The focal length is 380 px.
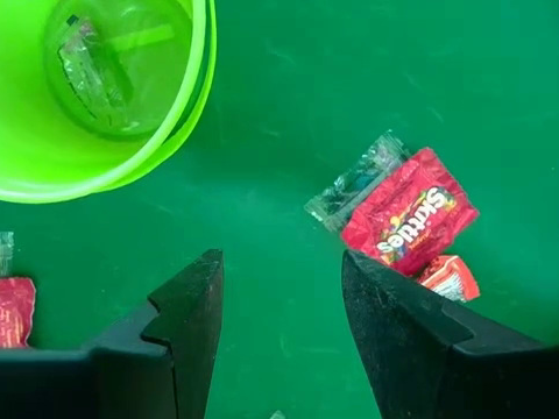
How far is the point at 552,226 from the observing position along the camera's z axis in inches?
11.25

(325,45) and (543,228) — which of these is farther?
(543,228)

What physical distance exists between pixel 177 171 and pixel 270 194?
2.69 inches

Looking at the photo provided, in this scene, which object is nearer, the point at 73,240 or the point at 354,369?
the point at 73,240

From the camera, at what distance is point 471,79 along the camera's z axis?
26.1 cm

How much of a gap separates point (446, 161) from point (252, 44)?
15.7 centimetres

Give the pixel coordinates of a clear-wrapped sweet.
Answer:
(86, 66)

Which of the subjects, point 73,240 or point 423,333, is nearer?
point 423,333

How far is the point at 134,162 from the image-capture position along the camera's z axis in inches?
5.90

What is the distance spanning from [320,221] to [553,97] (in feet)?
0.586

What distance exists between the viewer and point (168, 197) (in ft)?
0.882

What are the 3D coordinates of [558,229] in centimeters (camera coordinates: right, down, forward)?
(20.3, 1.5, 28.6)

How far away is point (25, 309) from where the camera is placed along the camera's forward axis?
275 mm

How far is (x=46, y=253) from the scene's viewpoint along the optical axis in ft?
0.898

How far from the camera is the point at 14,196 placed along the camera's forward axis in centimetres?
14.8

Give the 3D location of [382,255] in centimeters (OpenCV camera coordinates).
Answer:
(7.3, 3.3, 27.4)

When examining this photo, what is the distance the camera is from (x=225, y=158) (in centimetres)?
26.5

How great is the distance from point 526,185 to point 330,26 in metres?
0.179
